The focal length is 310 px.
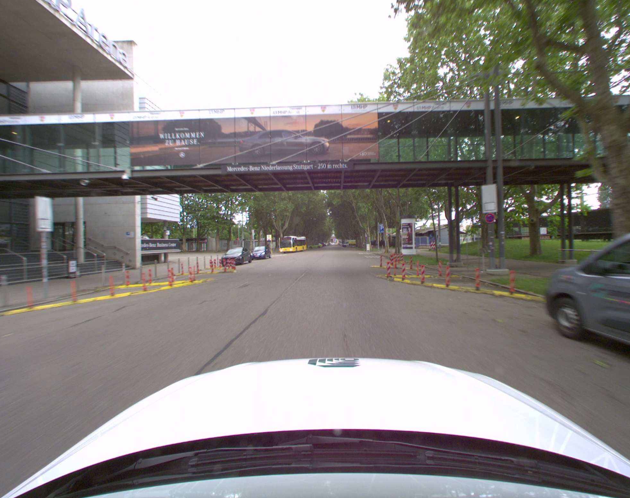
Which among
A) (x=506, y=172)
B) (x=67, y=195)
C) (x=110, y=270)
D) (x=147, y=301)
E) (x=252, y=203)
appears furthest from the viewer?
(x=252, y=203)

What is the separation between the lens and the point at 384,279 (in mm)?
12921

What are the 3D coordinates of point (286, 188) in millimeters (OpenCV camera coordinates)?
(-1692, -3622, 19008)

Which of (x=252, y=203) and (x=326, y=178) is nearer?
(x=326, y=178)

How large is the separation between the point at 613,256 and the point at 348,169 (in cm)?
1064

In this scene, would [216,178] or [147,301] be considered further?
[216,178]

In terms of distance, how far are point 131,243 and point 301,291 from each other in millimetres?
19994

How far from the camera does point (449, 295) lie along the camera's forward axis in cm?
889

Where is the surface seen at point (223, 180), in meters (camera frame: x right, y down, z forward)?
(-4.87, -3.62, 16.93)

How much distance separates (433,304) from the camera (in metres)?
7.50

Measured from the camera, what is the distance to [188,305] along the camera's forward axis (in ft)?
27.8

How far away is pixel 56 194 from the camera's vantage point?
19.2m

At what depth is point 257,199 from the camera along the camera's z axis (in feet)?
239

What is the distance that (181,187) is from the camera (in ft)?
62.4

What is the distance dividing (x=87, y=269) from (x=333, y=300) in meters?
19.9

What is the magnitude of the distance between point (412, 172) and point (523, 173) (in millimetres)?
6688

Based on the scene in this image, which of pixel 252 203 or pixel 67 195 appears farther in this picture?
pixel 252 203

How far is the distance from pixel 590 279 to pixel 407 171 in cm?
1198

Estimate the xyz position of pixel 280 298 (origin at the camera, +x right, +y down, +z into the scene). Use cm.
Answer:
(-93, 136, 877)

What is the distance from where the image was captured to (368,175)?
16.2m

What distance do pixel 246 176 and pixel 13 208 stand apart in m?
21.1

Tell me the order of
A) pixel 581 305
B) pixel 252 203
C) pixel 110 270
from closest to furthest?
pixel 581 305 → pixel 110 270 → pixel 252 203

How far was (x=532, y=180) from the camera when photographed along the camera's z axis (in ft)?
59.4
